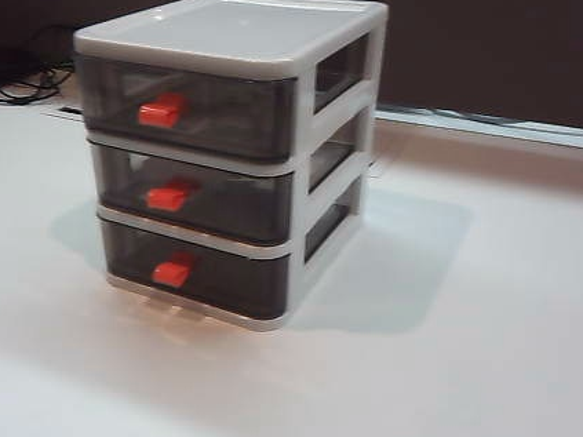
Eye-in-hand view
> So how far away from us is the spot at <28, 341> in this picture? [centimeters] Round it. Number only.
35
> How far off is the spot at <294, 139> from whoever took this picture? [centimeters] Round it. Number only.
32
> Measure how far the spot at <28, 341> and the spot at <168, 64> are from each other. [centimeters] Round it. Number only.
18
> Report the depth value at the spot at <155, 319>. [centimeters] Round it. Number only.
37
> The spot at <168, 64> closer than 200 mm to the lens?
no
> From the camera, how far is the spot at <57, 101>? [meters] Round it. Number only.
0.74
